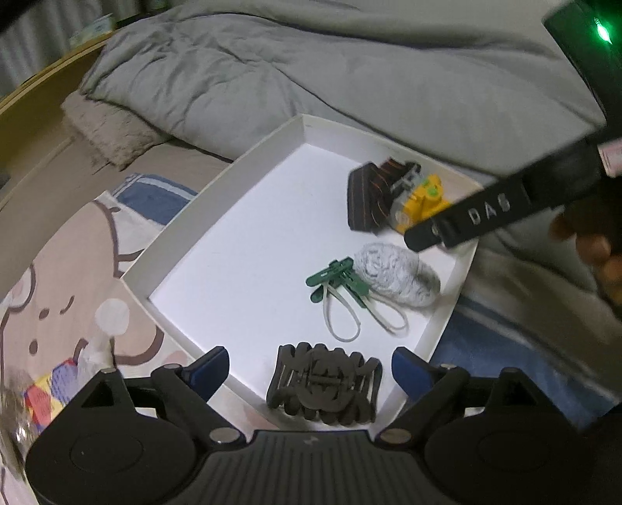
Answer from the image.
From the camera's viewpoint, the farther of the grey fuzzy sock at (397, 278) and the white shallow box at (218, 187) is the white shallow box.
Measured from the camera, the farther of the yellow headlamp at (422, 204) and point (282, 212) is point (282, 212).
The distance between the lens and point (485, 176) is 278 mm.
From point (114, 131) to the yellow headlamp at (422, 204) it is 654 mm.
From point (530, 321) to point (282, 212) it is 311 mm.
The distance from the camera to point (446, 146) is 287 mm.
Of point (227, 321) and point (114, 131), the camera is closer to point (227, 321).
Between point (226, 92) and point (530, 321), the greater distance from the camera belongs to point (226, 92).
